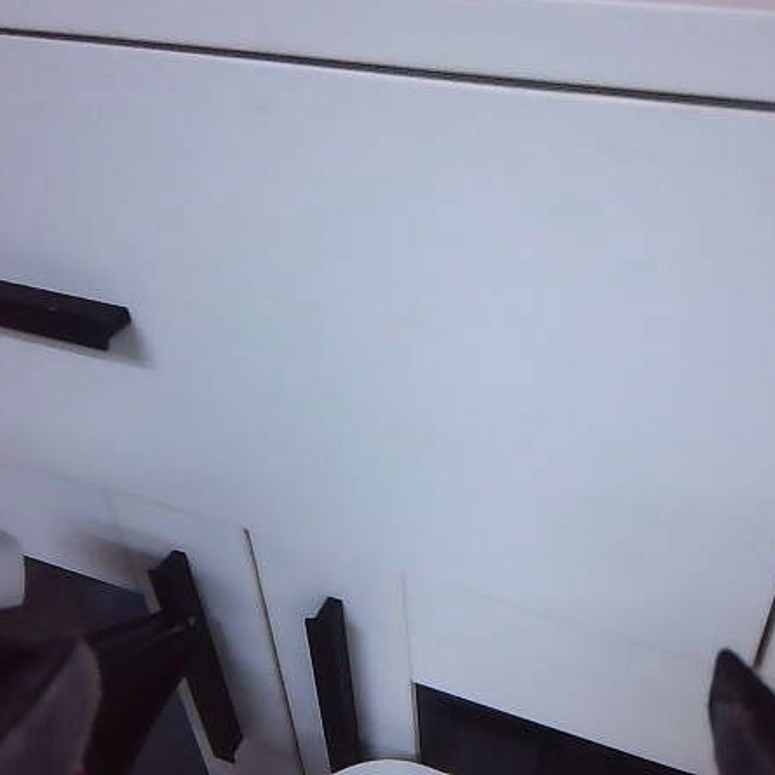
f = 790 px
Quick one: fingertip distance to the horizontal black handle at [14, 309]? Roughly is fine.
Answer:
The distance from the fingertips to the horizontal black handle at [14, 309] is 23 centimeters.
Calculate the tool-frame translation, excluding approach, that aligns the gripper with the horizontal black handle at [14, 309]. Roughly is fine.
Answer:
To line the gripper up with the horizontal black handle at [14, 309] in its own frame, it should move 15 centimeters to the left and 5 centimeters down.
